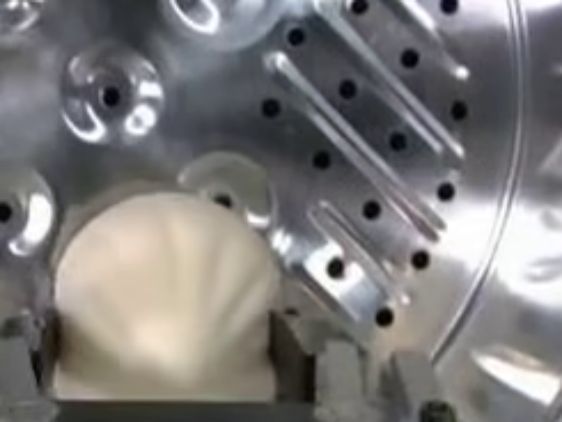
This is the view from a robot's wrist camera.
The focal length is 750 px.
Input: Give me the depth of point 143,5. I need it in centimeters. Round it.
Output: ~24 centimeters
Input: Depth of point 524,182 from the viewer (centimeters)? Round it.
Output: ~27 centimeters
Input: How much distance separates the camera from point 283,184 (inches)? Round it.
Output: ~10 inches
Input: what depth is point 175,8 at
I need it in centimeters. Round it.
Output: ~24 centimeters
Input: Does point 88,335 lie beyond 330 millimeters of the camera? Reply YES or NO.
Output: NO
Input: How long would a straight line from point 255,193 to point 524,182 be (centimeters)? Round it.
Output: ~9 centimeters
